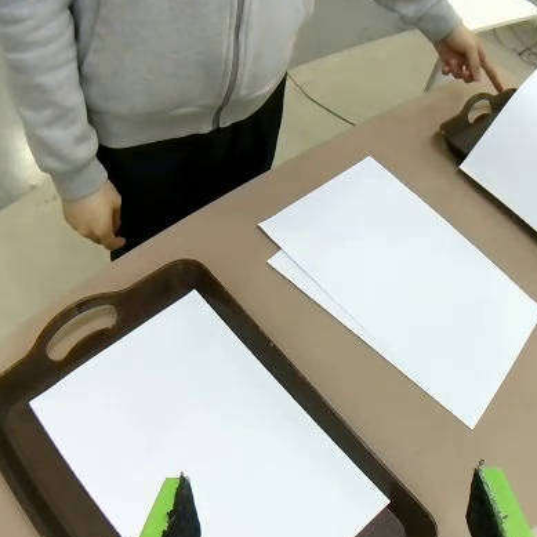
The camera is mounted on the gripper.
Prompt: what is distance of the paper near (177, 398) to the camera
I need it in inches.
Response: 18.3 inches

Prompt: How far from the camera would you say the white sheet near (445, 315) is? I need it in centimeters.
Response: 57.6 centimeters

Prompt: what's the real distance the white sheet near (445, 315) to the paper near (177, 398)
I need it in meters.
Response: 0.317 meters

